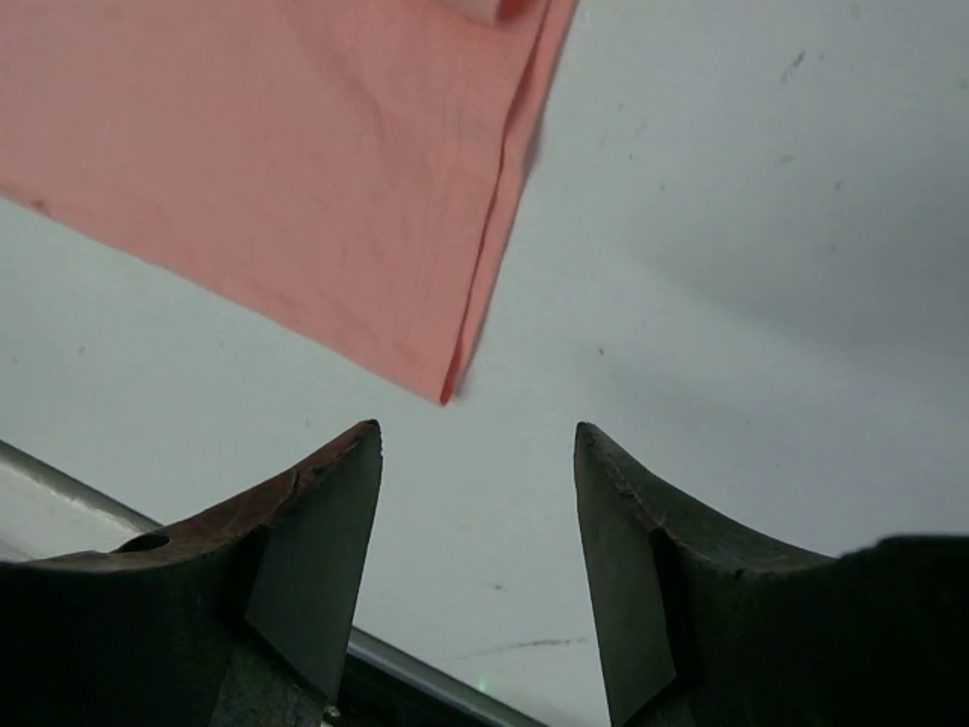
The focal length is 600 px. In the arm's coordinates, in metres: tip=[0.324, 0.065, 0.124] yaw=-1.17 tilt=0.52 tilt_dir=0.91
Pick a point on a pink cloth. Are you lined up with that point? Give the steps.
Pink cloth: at (314, 158)
Going straight down, the gripper lands at: (560, 294)
Error right in the image ≈ -0.107 m
Error up in the image ≈ 0.053 m
Image right, in the arm's axes = (cos(yaw), sin(yaw)) = (cos(-1.17), sin(-1.17)) = (0.390, -0.921)
Image up, in the arm's axes = (-sin(yaw), cos(yaw)) = (0.921, 0.390)
Move = error right × image right + error up × image up = -0.107 × (0.390, -0.921) + 0.053 × (0.921, 0.390) = (0.007, 0.119) m
Goal = tip + move = (0.324, 0.065) + (0.007, 0.119) = (0.331, 0.184) m
Distance to move = √(0.007² + 0.119²) = 0.119 m
Lined up (within 0.02 m)? 0.119 ≥ 0.02, so no
